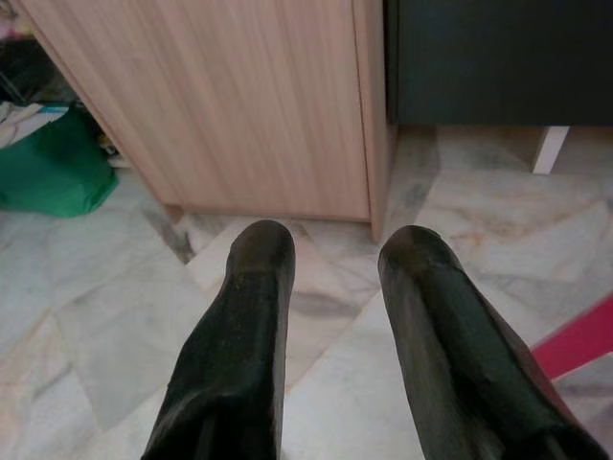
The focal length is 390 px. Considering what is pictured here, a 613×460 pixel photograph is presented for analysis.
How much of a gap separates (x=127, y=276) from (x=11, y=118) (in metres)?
0.61

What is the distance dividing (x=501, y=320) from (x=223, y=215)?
1.04 m

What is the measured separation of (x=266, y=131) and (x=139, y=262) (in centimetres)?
55.0

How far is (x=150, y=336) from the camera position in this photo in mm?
883

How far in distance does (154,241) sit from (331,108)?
66.5cm

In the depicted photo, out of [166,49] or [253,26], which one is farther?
[166,49]

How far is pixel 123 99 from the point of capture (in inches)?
29.48

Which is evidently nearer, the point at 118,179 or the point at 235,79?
the point at 235,79

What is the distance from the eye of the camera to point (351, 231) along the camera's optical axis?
965 mm

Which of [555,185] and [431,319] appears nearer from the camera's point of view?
[431,319]

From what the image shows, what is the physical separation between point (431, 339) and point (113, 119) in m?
0.89

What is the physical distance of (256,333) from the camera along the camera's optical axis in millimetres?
61

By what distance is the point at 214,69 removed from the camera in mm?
641

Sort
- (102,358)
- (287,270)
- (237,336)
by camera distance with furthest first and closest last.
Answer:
(102,358), (287,270), (237,336)

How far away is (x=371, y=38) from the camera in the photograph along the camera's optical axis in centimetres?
59.2

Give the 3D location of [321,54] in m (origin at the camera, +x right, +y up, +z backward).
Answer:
(0.018, 0.261, -0.572)

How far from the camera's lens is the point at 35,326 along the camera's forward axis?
0.97 m

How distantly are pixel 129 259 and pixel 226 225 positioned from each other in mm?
276

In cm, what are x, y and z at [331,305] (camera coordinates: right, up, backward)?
(4.9, -16.6, -85.3)

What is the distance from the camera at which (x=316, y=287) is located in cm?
88.8

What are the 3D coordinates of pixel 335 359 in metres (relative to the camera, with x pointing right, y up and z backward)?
(0.053, -0.261, -0.779)

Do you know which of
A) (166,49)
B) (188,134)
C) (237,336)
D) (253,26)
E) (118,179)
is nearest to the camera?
(237,336)

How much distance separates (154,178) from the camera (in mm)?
937
